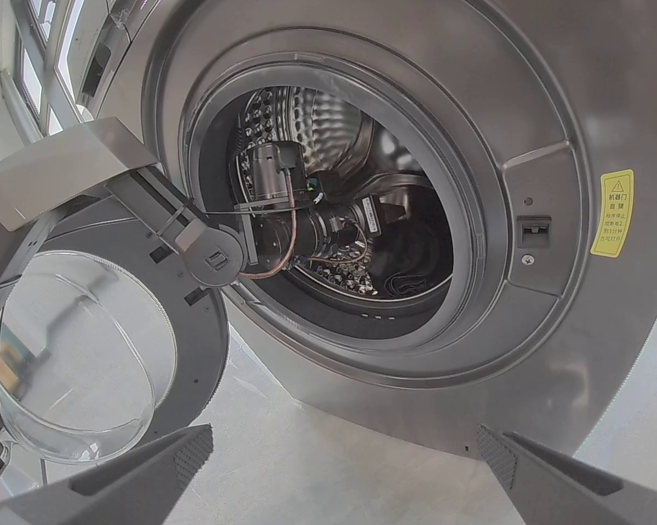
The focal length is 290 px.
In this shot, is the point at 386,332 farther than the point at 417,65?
Yes

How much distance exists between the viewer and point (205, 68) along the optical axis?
0.201 m

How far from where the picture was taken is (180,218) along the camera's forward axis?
0.772ft

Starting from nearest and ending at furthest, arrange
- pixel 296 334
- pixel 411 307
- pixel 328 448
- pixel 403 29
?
pixel 403 29 < pixel 411 307 < pixel 296 334 < pixel 328 448

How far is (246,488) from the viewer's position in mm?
509

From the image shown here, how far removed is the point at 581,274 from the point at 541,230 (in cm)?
4.1

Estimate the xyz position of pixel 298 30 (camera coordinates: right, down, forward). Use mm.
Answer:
(-19, -146, 151)

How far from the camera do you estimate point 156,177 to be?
0.223 m

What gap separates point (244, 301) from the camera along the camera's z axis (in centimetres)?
44.3

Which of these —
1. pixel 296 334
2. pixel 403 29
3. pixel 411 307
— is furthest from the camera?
pixel 296 334

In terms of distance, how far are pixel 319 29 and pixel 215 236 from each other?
0.587ft

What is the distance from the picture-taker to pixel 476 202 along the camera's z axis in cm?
16.5

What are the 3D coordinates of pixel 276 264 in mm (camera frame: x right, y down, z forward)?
(-50, 2, 277)

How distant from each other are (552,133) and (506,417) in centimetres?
31.4

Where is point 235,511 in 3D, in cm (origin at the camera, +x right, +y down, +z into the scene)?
(-20.9, 53.8, 46.6)

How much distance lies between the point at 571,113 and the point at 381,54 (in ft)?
0.343

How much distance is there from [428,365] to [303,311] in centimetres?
18.3

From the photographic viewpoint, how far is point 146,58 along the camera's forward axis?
0.209 meters

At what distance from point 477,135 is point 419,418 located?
0.393 metres

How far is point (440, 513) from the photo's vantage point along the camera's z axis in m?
0.349

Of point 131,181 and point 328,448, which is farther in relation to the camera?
point 328,448

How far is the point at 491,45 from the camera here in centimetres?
10.7

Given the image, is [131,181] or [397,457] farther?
[397,457]
